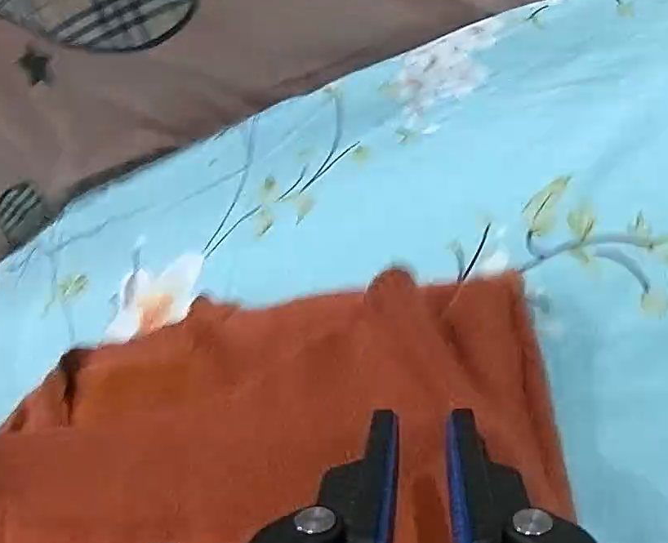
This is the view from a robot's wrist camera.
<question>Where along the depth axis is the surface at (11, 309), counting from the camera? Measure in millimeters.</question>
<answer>~452 mm.</answer>
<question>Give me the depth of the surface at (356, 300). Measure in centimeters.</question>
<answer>~20.0 cm.</answer>
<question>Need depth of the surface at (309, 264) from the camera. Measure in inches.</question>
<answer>~10.1 in.</answer>
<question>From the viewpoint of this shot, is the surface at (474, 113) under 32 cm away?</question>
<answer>Yes.</answer>
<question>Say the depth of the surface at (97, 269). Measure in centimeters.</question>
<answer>~38.0 cm.</answer>
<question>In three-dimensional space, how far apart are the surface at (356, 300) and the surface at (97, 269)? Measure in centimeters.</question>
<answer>~27.3 cm.</answer>
